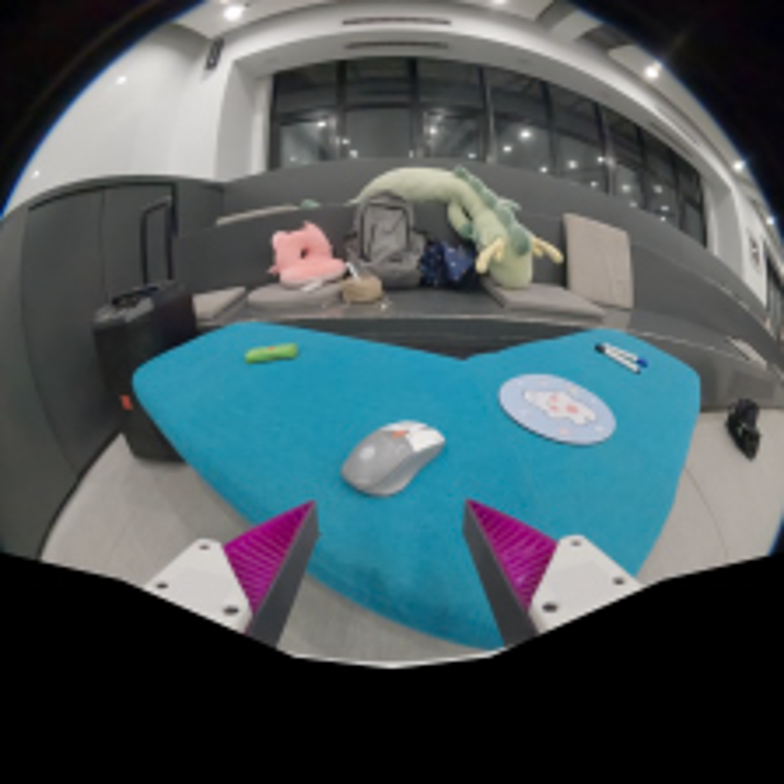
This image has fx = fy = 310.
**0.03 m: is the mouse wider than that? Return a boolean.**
True

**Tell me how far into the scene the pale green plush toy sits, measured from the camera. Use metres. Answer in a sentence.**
The picture puts the pale green plush toy at a depth of 1.034 m.

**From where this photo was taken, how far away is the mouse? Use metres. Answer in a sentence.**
The mouse lies at roughly 0.304 m from the camera.

